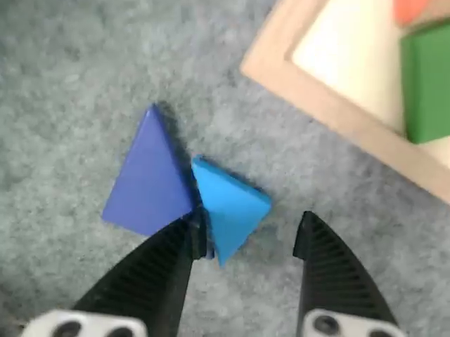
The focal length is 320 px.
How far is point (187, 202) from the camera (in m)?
0.12
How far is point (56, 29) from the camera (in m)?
0.10
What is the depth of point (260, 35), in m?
0.09
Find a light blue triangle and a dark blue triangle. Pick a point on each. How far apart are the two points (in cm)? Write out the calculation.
Light blue triangle: pixel (229, 203), depth ≈ 11.5 cm
Dark blue triangle: pixel (147, 180), depth ≈ 11.1 cm
Gap in the image plane ≈ 3.0 cm
Depth gap = 11.5 − 11.1 = 0.4 cm
Total distance = √(gap in the image plane² + depth gap²) = √(3.0² + 0.4²) = 3.0 cm
